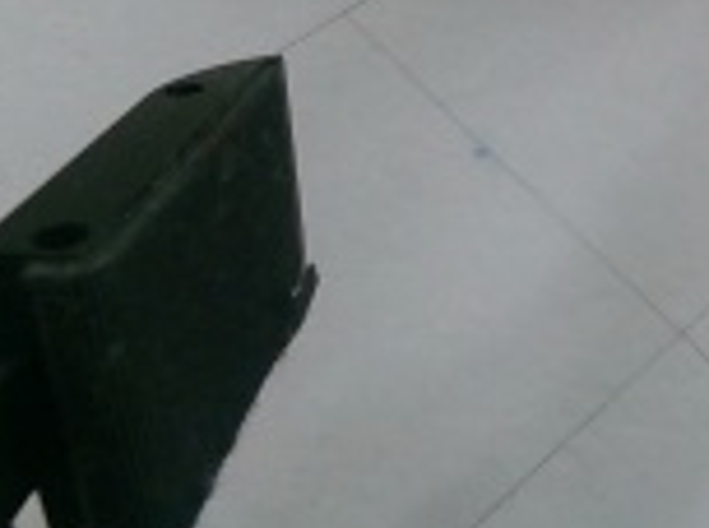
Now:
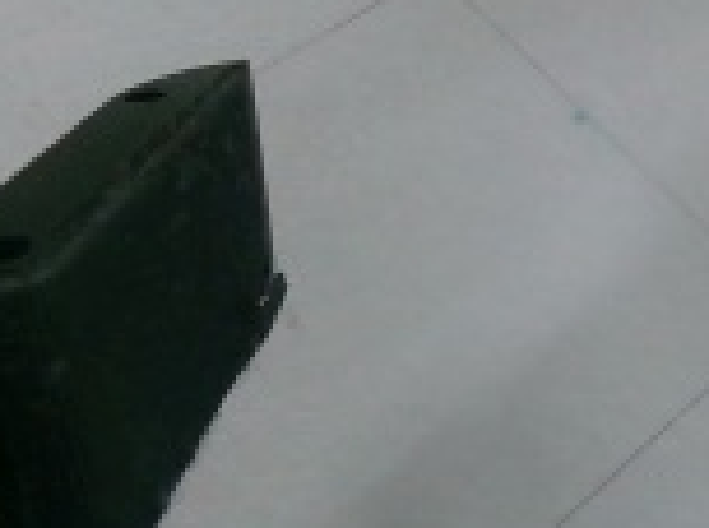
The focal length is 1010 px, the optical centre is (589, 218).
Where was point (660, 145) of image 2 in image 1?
[558, 178]
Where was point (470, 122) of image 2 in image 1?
[376, 160]
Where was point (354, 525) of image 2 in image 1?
out of view
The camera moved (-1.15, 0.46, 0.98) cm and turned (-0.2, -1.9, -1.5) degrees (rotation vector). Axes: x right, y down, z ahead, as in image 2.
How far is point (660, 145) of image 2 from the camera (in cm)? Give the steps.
In image 1: (558, 178)
Lens distortion: small
Corrected for the turn = (558, 178) rotated by (0.2, 1.9, 1.5) degrees = (593, 174)
Parallax in x = 593 - 660 = -67 px
Pixels from centre = 593 - 589 = 4 px
Depth = (focal length · move right - pixels from centre · move ahead) / parallax = (1010 · (-1.15) - 4 · 0.98) / (-67) = (-1161.5 - 3.92) / (-67) = -1165.42 / (-67) = 17.4 cm
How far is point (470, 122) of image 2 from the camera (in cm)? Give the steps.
In image 1: (376, 160)
Lens distortion: small
Corrected for the turn = (376, 160) rotated by (0.2, 1.9, 1.5) degrees = (412, 152)
Parallax in x = 412 - 470 = -58 px
Pixels from centre = 412 - 589 = -177 px
Depth = (focal length · move right - pixels from centre · move ahead) / parallax = (1010 · (-1.15) - (-177) · 0.98) / (-58) = (-1161.5 - (-173.46)) / (-58) = -988.04 / (-58) = 17.0 cm
